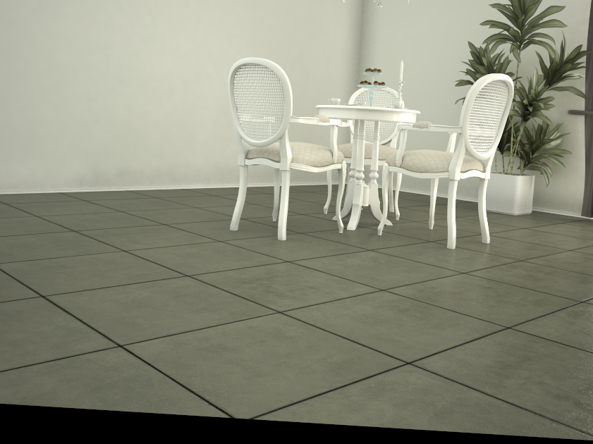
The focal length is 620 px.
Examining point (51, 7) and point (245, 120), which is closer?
point (245, 120)

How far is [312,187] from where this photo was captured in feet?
23.0

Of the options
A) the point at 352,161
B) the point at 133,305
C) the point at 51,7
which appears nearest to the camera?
the point at 133,305

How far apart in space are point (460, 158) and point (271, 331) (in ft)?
6.70

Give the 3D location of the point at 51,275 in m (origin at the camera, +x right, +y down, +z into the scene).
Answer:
(-1.01, 0.22, 2.63)

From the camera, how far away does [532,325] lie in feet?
7.58

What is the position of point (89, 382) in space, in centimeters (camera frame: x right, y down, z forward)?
(-52, 40, 163)

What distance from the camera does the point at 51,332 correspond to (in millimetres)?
1971

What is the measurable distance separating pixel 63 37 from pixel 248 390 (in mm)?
4385

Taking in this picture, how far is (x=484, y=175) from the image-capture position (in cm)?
390

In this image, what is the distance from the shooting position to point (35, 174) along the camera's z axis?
16.9 ft

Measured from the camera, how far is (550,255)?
3699mm

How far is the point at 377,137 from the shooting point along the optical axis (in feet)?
14.3

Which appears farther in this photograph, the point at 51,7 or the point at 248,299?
the point at 51,7

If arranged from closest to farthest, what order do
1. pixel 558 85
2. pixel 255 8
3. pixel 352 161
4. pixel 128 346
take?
pixel 128 346, pixel 352 161, pixel 558 85, pixel 255 8

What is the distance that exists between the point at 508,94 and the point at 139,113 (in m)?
3.35

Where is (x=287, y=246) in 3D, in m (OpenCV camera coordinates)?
(-0.05, 0.13, 3.53)

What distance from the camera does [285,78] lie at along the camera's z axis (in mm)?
3480

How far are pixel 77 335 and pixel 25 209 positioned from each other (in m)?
2.65

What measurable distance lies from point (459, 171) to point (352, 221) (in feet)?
2.83

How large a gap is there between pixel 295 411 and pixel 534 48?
5320mm

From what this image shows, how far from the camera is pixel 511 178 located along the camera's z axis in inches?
216

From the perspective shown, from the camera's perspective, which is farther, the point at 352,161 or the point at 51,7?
the point at 51,7
